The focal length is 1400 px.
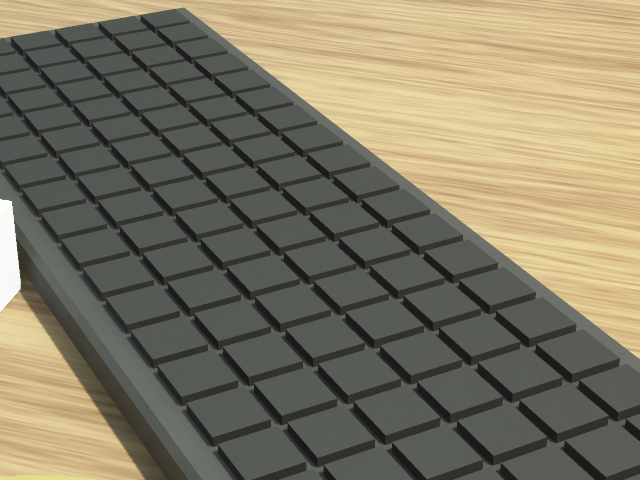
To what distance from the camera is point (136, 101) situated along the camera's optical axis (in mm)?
519

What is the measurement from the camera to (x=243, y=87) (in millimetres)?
532

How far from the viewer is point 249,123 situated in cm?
50.3

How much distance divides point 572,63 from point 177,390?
0.303 metres

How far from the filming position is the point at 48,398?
1.265 feet

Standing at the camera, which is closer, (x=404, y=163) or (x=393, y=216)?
(x=393, y=216)

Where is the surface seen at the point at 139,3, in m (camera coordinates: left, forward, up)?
(0.085, 0.660, 0.111)

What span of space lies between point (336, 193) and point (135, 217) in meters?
0.066

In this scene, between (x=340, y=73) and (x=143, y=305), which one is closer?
(x=143, y=305)

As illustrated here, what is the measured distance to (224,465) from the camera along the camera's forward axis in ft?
1.112

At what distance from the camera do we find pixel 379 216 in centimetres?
44.5

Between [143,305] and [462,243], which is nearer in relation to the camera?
[143,305]

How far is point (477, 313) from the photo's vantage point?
0.397 m

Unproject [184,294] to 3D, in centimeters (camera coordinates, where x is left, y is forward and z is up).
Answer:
(3.9, 40.1, -1.6)

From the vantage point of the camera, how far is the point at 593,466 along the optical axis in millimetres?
335

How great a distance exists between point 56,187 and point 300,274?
0.311ft

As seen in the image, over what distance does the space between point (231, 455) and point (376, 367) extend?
2.06 inches
